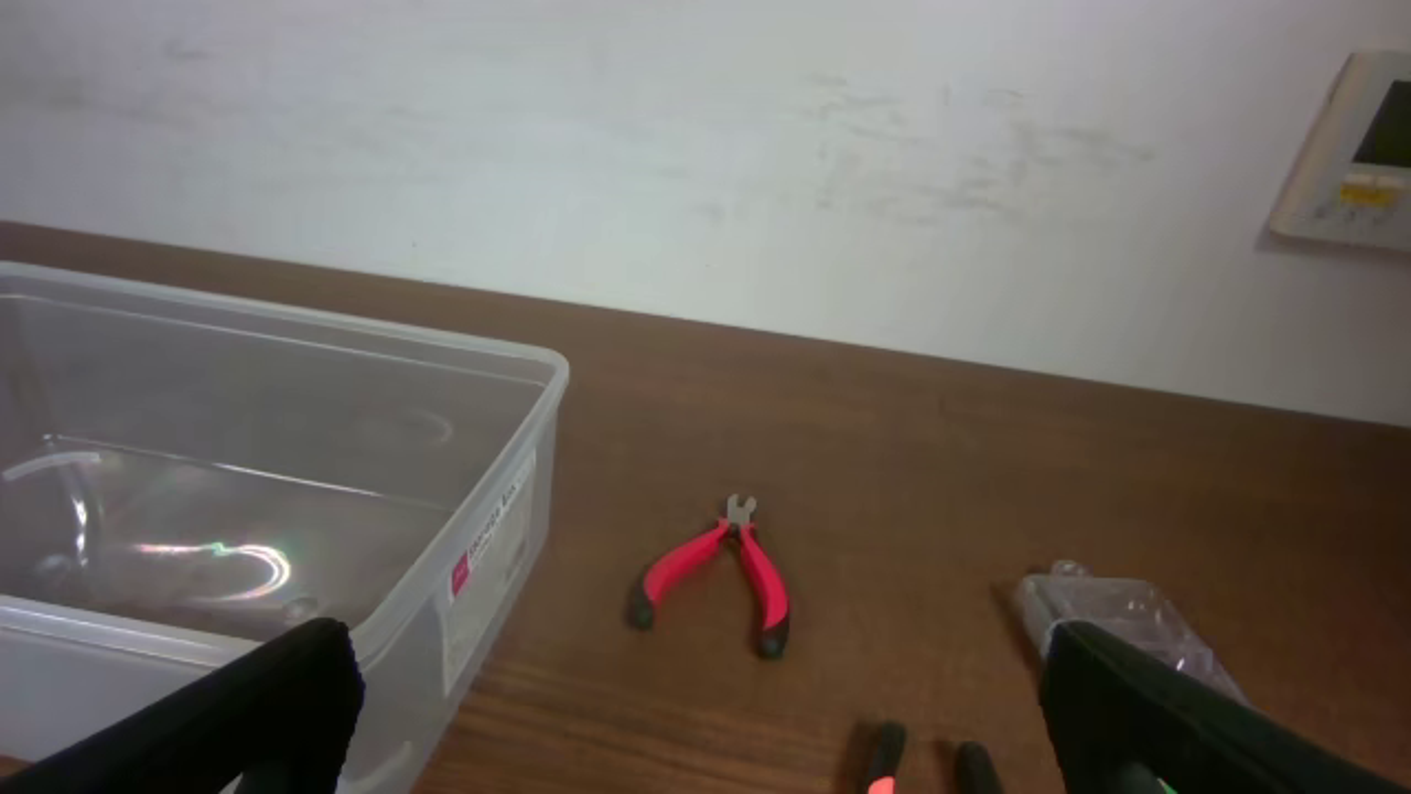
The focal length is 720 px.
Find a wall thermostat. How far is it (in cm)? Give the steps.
Pixel: (1345, 206)
Edges: (1340, 76), (1340, 241)
Size in pixels = 241 - 76 = 165 px
Physical size ≈ 11.7 cm
Depth = focal length · physical size / size in pixels = 720 · 11.7 / 165 = 51.1 cm
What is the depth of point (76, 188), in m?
0.668
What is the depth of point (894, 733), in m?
0.281
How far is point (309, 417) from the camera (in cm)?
35.5
